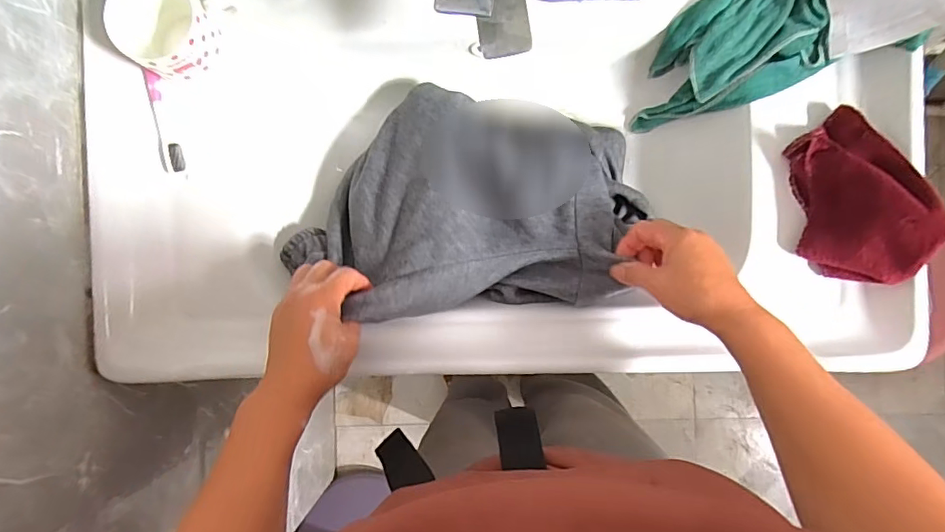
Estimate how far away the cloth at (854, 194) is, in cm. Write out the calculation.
Opposite edges: (789, 144), (917, 272)
Actual span ~ 17.0 cm
Apparent span = sqrt((917 - 789)**2 + (272 - 144)**2) = 181 px
Focal length ~ 510 px
Distance = focal length * actual span / apparent span = 510 * 17.0 / 181 = 47.9 cm
